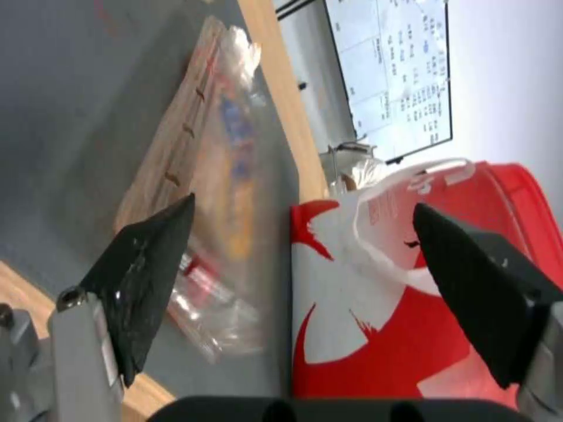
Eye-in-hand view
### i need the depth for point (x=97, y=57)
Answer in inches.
6.4 in

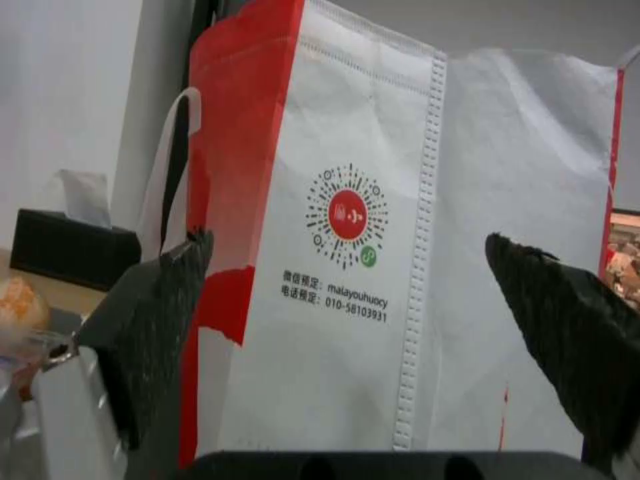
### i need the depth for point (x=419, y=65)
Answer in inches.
7.9 in

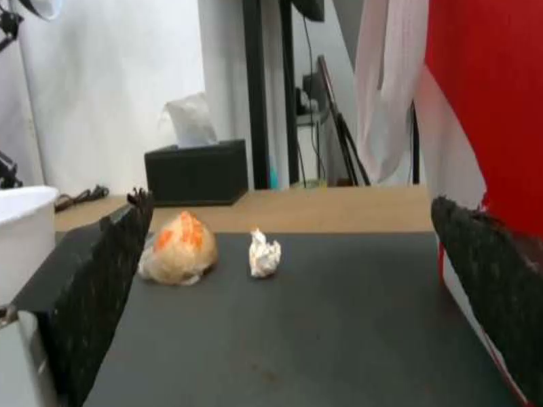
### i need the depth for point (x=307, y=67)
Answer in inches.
113.4 in

